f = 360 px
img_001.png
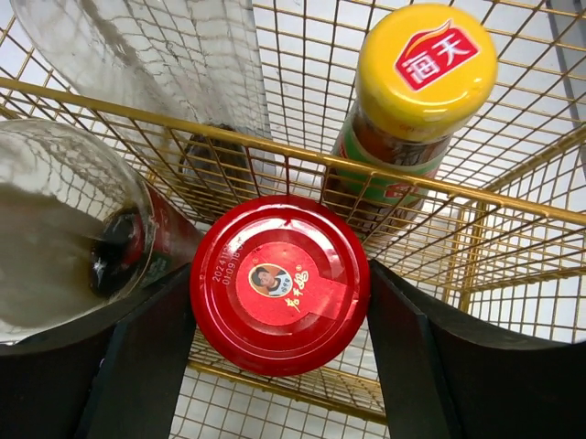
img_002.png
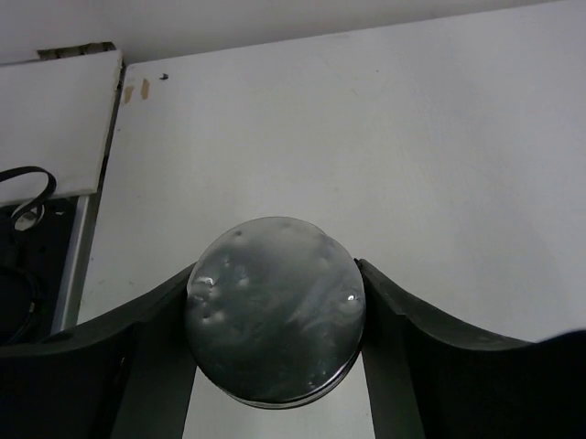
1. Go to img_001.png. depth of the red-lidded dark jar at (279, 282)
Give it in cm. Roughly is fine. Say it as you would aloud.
thirteen centimetres
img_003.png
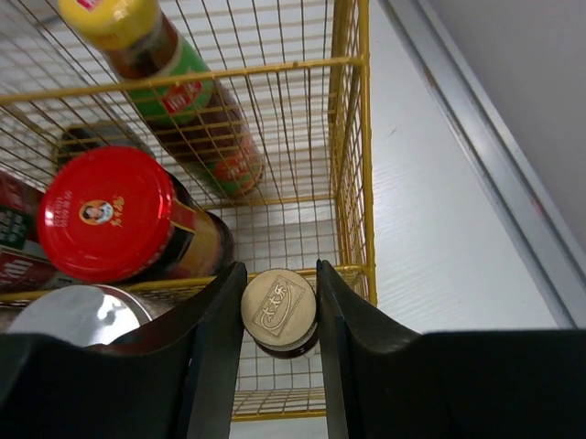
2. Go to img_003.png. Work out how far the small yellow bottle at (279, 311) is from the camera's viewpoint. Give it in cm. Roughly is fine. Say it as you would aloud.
twelve centimetres
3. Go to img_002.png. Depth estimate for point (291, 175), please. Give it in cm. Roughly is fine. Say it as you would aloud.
thirty-one centimetres
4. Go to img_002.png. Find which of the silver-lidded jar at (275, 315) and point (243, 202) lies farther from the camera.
point (243, 202)
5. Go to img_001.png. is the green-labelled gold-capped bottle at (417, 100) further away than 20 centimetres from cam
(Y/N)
N
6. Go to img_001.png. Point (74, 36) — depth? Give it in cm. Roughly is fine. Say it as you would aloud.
ten centimetres
